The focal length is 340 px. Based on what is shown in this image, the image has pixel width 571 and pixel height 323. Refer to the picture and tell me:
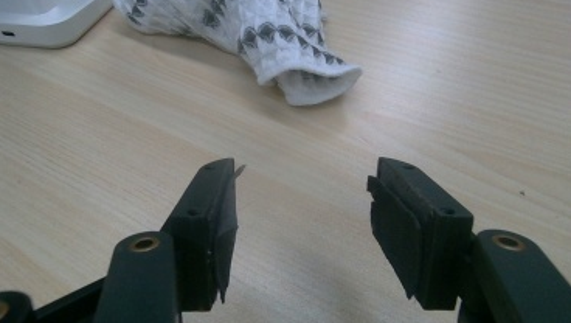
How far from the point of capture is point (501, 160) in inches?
6.73

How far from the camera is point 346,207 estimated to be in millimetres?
150

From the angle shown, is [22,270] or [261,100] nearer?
[22,270]

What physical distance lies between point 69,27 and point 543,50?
0.332 m

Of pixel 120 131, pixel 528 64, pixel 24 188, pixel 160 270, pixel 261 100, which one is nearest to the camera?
pixel 160 270

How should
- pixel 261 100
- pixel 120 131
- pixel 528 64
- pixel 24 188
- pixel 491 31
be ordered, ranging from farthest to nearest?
pixel 491 31
pixel 528 64
pixel 261 100
pixel 120 131
pixel 24 188

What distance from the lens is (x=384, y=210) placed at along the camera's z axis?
0.311ft

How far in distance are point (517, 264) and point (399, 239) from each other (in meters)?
0.027

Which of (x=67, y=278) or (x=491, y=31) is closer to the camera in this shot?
(x=67, y=278)

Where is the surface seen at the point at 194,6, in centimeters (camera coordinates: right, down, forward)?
(-5.6, -9.6, 20.7)

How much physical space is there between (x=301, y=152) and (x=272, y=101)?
0.043 m

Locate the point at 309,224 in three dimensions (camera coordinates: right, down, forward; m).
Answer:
(0.010, 0.027, 0.144)

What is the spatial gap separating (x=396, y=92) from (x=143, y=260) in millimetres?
183

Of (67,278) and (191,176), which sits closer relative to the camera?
(67,278)

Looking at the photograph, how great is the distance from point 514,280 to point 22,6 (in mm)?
300

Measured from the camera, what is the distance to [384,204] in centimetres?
9.4

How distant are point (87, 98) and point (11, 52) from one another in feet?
0.288

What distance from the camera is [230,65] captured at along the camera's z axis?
220 millimetres

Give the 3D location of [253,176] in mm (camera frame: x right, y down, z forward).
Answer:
(-15, 7, 160)

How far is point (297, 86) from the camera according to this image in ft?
0.610

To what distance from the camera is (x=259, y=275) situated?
5.05 inches

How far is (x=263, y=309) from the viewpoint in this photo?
0.394ft

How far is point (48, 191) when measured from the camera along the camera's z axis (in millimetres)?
151
